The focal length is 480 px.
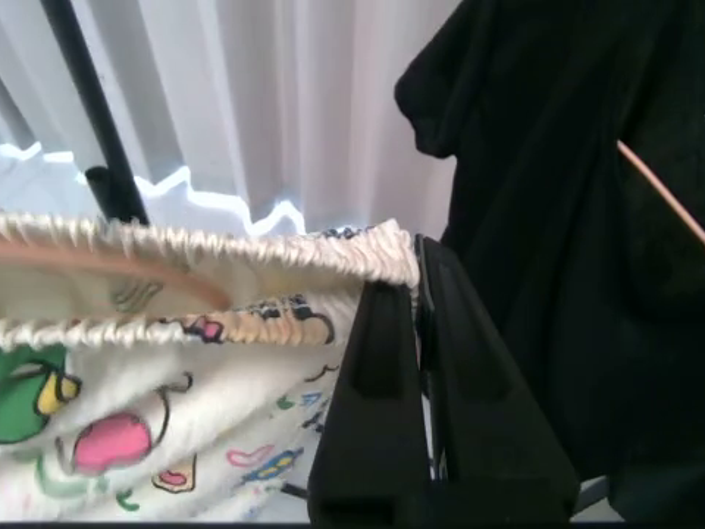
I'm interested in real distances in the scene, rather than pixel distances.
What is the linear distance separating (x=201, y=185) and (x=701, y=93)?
1.32 meters

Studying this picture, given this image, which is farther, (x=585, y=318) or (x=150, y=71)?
(x=150, y=71)

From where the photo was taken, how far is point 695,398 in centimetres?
31.2

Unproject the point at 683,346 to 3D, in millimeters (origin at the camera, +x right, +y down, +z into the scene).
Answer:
(225, 55, 311)

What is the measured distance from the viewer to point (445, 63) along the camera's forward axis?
489 mm

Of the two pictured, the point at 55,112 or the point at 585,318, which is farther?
the point at 55,112

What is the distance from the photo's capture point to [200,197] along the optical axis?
4.716 feet

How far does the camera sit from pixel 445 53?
485 mm

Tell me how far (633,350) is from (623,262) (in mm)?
68

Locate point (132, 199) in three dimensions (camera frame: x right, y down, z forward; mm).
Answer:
(-257, -77, 567)

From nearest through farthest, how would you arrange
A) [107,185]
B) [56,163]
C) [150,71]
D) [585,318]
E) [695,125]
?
[695,125]
[585,318]
[107,185]
[150,71]
[56,163]

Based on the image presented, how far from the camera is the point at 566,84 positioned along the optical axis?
348mm

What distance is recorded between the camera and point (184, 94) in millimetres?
1157

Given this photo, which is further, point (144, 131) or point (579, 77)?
point (144, 131)

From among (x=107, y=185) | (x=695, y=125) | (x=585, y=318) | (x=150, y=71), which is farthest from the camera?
(x=150, y=71)

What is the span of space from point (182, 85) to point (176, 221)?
420mm

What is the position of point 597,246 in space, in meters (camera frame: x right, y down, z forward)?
(0.189, -0.014, 0.359)

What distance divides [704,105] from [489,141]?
0.681ft

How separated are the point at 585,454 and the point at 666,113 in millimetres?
289

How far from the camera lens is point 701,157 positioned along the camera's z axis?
0.907ft

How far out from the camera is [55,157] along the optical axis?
1482mm

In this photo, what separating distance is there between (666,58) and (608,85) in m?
0.04

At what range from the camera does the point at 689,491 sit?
33.8 cm
